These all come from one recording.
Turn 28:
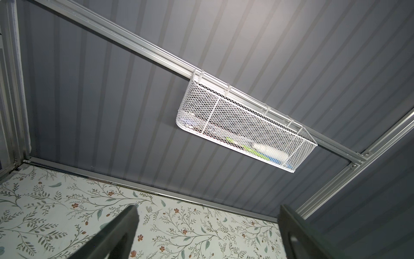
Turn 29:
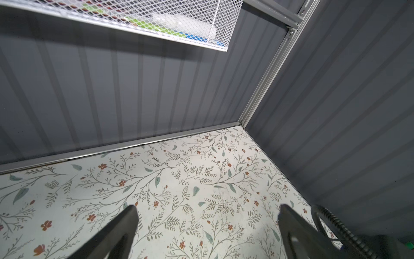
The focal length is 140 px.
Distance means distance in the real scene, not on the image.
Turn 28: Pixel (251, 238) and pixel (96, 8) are 86.2 cm apart.
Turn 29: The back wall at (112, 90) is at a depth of 37.6 cm.
